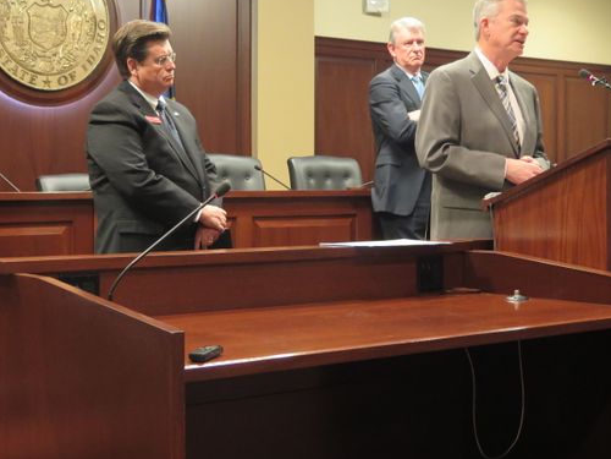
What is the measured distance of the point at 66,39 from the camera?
5.79 m

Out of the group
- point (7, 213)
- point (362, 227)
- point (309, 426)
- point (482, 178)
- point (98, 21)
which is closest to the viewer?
point (309, 426)

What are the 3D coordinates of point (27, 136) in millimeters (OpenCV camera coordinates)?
(-1610, -537, 5759)

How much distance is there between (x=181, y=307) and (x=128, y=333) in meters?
0.59

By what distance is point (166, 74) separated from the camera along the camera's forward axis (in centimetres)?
298

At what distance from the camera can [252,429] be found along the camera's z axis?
2.26 meters

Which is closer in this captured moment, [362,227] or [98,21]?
[362,227]

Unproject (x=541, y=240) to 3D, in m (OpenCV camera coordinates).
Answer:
(0.58, 0.03, 2.48)

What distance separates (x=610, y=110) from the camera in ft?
29.9

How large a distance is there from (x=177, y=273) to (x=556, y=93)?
23.1 ft

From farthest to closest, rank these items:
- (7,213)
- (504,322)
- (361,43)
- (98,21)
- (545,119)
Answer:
(545,119), (361,43), (98,21), (7,213), (504,322)

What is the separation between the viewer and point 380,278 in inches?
94.0

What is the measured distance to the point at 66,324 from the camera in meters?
1.71

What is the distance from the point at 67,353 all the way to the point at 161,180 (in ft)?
3.92

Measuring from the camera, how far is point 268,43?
6539 millimetres

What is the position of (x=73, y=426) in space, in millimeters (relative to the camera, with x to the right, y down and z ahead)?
(-392, 333, 1700)

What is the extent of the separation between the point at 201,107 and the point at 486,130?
373 centimetres

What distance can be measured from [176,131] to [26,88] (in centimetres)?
300

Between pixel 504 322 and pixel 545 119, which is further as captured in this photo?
pixel 545 119

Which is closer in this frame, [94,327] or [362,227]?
[94,327]

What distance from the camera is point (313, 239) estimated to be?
15.4 ft

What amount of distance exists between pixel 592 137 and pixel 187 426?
7.49m

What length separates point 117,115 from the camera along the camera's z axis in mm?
2861
